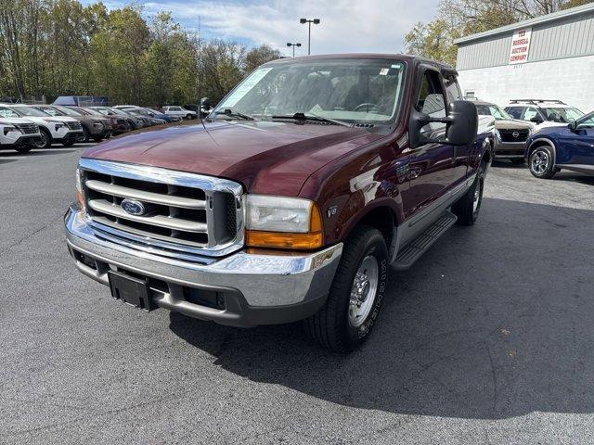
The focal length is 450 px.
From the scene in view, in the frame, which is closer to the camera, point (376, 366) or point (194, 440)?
point (194, 440)

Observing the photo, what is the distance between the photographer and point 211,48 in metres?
57.1

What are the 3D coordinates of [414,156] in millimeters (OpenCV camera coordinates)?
(901, -509, 3465)

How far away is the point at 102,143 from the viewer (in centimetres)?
317

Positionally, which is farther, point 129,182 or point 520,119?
point 520,119

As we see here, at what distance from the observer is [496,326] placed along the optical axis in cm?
354

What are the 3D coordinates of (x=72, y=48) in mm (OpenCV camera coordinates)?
(-22500, -17469, 45312)

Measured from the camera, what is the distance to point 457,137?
315 centimetres

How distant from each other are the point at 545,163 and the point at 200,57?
5110 centimetres

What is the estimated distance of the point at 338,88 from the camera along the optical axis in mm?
3717

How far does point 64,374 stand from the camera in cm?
279

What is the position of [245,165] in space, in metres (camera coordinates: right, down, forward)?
(-0.27, -0.30, 2.38)

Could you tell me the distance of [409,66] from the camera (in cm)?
372

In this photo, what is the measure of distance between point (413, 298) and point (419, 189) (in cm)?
99

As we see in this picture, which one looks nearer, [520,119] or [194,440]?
[194,440]

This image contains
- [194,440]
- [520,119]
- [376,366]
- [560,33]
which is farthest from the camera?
[560,33]

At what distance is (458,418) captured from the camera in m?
2.50

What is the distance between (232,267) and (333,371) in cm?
109

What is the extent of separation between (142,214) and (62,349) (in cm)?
125

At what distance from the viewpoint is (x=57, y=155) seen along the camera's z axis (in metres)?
14.9

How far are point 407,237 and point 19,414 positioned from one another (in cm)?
290

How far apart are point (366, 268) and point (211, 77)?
57144 mm

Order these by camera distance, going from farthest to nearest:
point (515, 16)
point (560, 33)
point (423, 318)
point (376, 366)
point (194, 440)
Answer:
point (515, 16)
point (560, 33)
point (423, 318)
point (376, 366)
point (194, 440)
